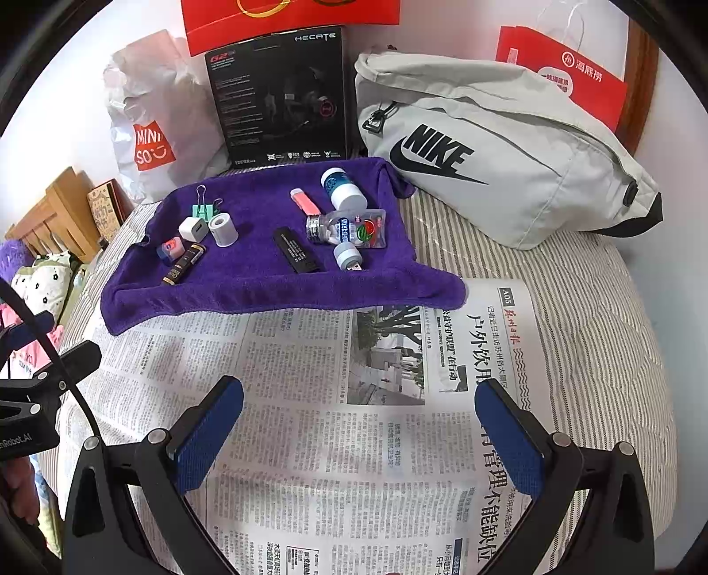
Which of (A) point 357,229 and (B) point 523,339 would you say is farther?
(A) point 357,229

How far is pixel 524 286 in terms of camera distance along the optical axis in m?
0.237

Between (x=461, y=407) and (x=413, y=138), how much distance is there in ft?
0.990

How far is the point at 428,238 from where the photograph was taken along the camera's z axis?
0.298 metres

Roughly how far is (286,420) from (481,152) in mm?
313

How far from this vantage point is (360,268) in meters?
0.252

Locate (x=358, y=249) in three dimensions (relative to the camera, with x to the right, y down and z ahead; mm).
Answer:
(-1, -53, 278)

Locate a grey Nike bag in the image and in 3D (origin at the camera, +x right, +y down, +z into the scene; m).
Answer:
[500,151], at (0.144, -0.154, 0.221)

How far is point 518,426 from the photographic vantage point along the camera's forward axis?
70 mm

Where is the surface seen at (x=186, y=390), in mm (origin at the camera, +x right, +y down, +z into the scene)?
(-155, 80, 198)

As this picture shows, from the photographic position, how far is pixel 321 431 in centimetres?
18.4

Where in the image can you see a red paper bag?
(571, 75)

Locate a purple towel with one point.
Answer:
(265, 274)

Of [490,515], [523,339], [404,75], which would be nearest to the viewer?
[490,515]

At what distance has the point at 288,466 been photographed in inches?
6.48

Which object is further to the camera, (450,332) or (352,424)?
(450,332)

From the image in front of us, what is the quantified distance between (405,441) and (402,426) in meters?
0.012

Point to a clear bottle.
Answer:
(349, 228)

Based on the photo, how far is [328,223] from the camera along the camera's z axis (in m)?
0.261

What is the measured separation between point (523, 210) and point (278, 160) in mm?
376

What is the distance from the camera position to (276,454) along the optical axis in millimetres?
171
